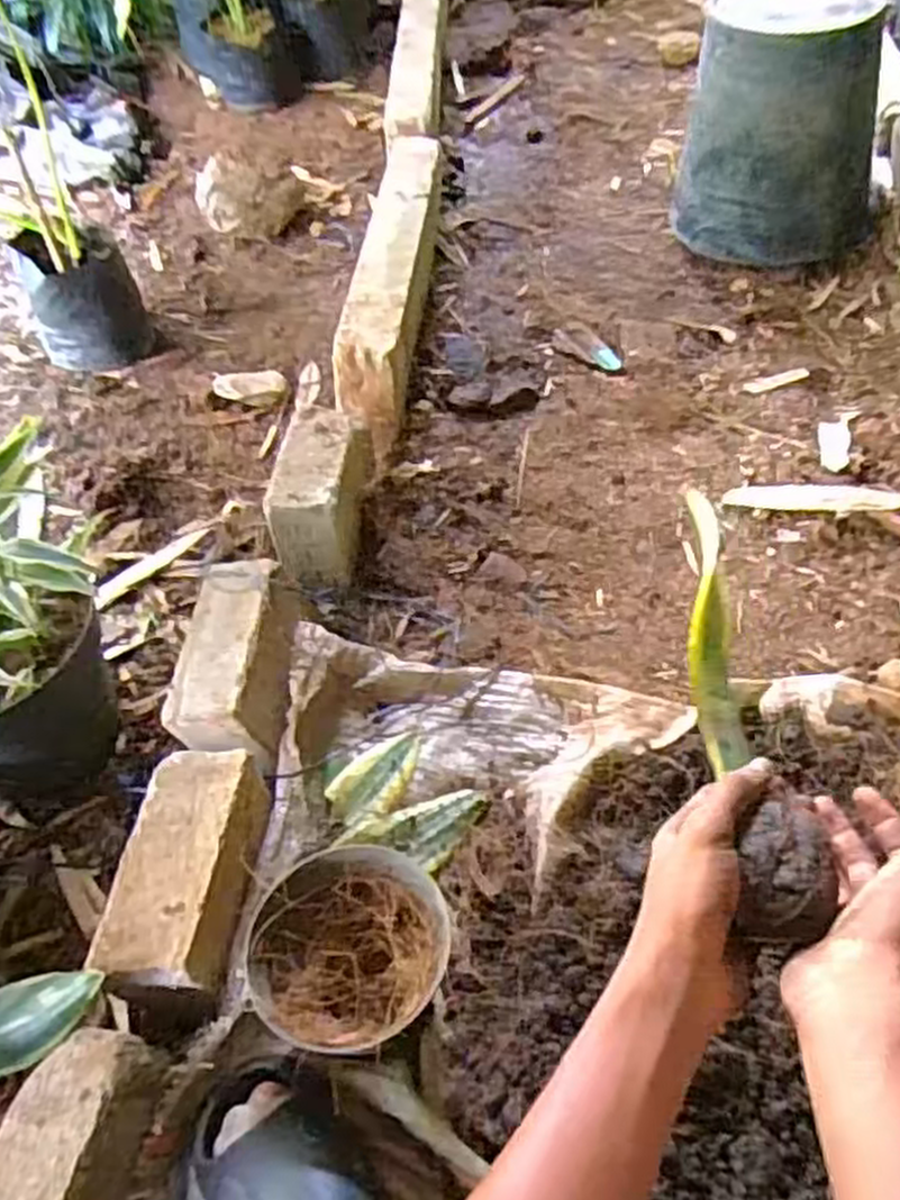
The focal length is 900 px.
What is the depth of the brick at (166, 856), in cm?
71.0
